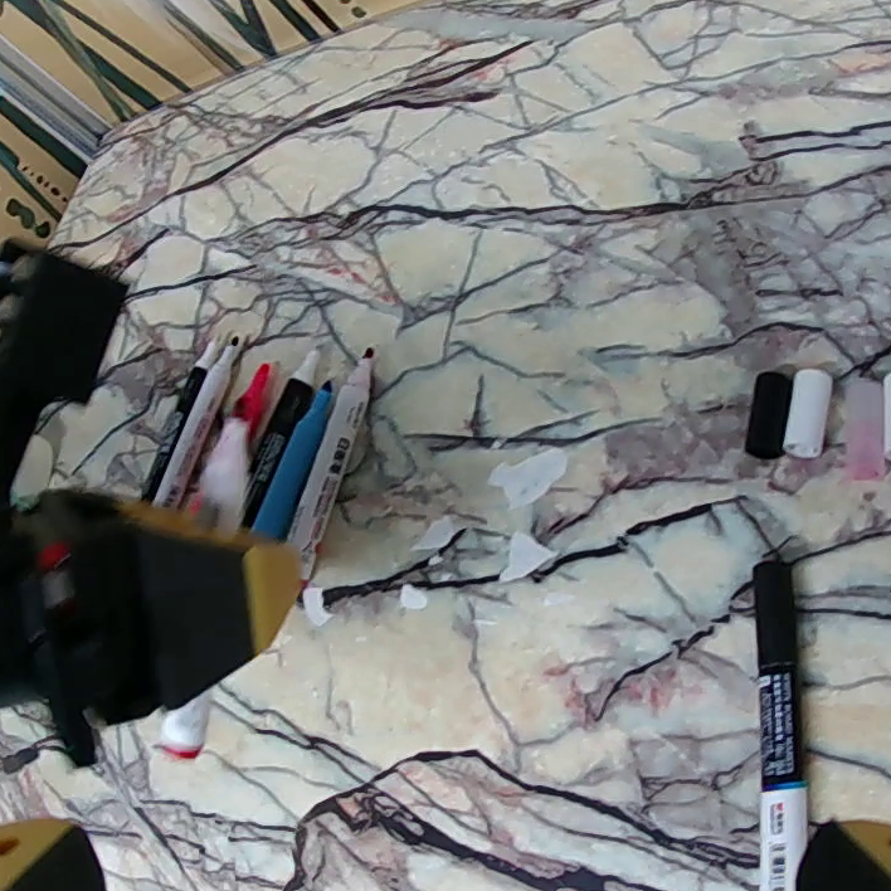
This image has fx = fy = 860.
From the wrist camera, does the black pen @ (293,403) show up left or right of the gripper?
left

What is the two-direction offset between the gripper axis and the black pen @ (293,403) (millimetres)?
89 millimetres left and 120 millimetres down

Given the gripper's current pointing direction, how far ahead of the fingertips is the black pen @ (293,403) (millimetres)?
342 millimetres

